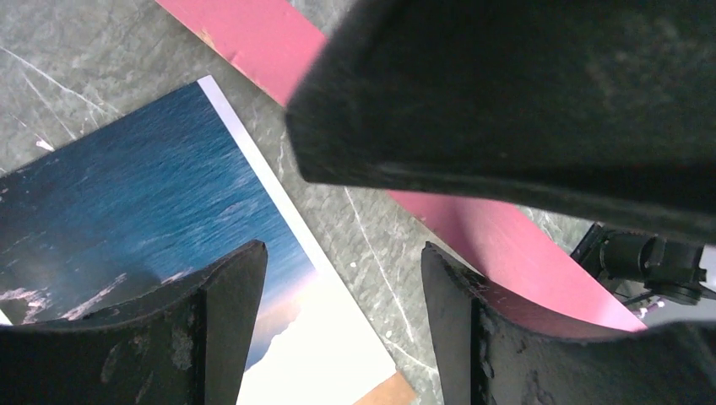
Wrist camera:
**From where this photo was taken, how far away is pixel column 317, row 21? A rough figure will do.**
42 centimeters

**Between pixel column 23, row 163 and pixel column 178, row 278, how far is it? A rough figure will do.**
18 centimeters

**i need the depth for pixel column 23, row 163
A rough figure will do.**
35 centimeters

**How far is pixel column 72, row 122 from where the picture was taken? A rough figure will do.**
36 centimeters

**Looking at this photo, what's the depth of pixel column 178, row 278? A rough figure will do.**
38 centimeters

